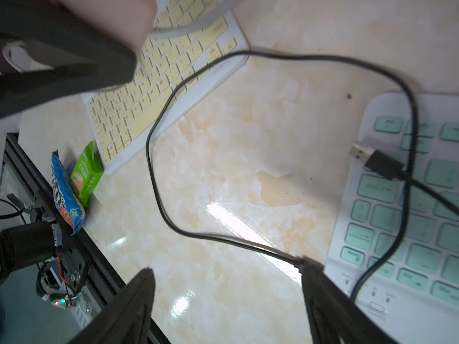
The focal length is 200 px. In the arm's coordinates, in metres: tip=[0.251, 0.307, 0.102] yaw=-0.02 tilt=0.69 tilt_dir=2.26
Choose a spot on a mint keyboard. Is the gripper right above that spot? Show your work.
Mint keyboard: pixel (452, 235)
Going straight down, the gripper lands at: (274, 232)
Offset right in the picture ≈ 0.110 m
Offset up in the picture ≈ 0.013 m
Picture right, in the arm's axes = (cos(yaw), sin(yaw)) = (cos(-0.02), sin(-0.02)) = (1.000, -0.020)
Picture up, in the arm's axes = (-sin(yaw), cos(yaw)) = (0.020, 1.000)
Move = offset right × picture right + offset up × picture up = 0.110 × (1.000, -0.020) + 0.013 × (0.020, 1.000) = (0.110, 0.011) m
New position = tip + move = (0.251, 0.307) + (0.110, 0.011) = (0.361, 0.318) m
Length of the move = √(0.110² + 0.011²) = 0.111 m
Lined up (within 0.02 m)? 0.111 ≥ 0.02, so no
